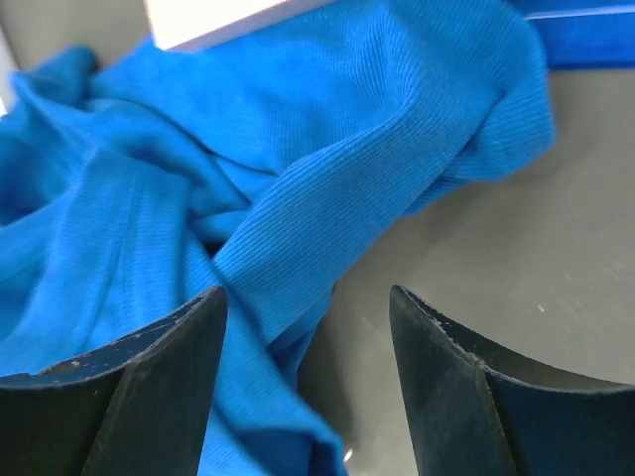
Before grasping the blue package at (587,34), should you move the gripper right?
Yes.

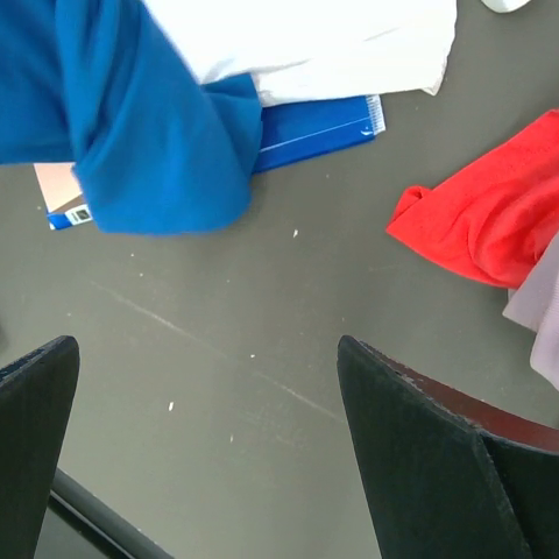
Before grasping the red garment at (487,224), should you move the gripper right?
Yes.

